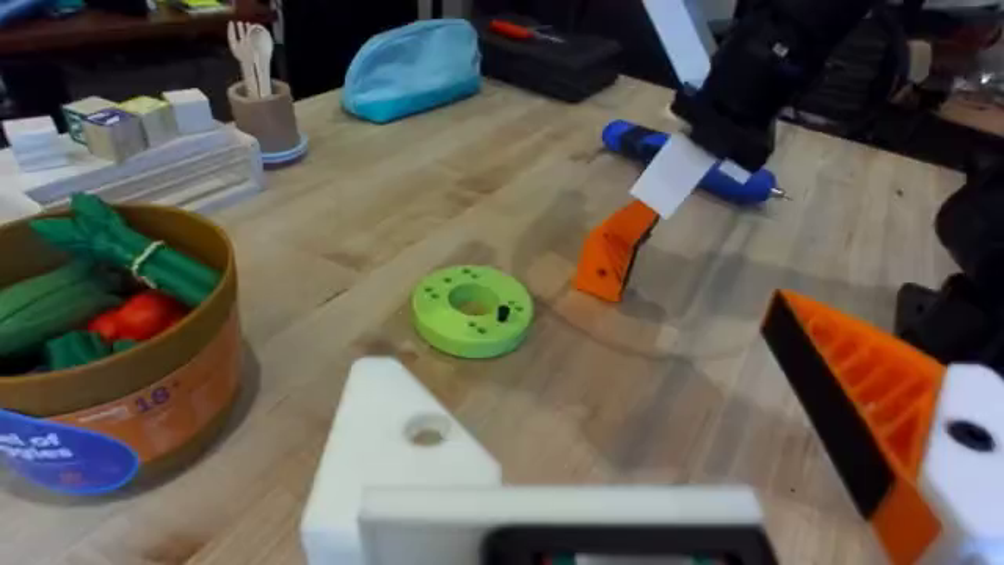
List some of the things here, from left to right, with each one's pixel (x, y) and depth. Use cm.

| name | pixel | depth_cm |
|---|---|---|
| green toy vegetable | [33, 311] | 28.3 |
| small box | [35, 143] | 42.0 |
| green toy vegetable | [68, 350] | 27.5 |
| small box | [74, 113] | 45.3 |
| green toy vegetable | [94, 231] | 30.3 |
| small box | [112, 134] | 44.2 |
| red toy tomato | [146, 314] | 30.4 |
| small box | [157, 118] | 47.5 |
| small box | [192, 109] | 49.6 |
| brown bowl | [210, 335] | 27.8 |
| brown cup | [272, 120] | 55.9 |
| light blue pouch | [418, 66] | 72.1 |
| green round disc | [463, 311] | 43.2 |
| black case | [574, 69] | 79.5 |
| blue electric screwdriver | [620, 137] | 68.5 |

